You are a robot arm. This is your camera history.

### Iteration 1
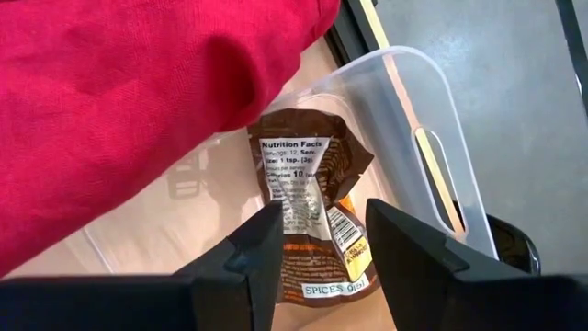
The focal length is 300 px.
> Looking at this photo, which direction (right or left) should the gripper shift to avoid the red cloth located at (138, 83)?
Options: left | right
right
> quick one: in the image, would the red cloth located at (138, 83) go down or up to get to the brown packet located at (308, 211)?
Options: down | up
down
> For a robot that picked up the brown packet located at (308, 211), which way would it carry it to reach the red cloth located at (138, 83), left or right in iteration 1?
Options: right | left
left
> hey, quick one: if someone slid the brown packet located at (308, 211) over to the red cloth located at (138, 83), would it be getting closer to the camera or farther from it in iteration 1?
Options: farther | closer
closer

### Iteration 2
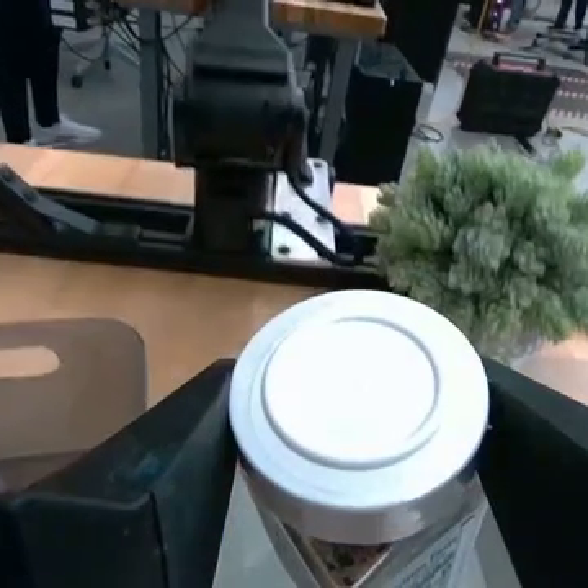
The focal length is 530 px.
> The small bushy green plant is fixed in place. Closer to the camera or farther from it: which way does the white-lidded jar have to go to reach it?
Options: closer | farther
farther
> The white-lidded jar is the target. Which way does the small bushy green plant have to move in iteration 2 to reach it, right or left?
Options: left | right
left
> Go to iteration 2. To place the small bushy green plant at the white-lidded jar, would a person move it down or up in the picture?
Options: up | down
down
